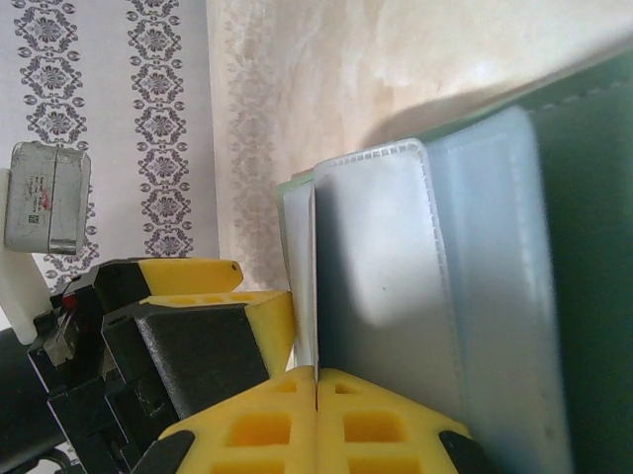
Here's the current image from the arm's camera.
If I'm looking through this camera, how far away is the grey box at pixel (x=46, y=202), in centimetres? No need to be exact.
15 centimetres.

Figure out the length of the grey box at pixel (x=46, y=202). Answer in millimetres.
42 millimetres.

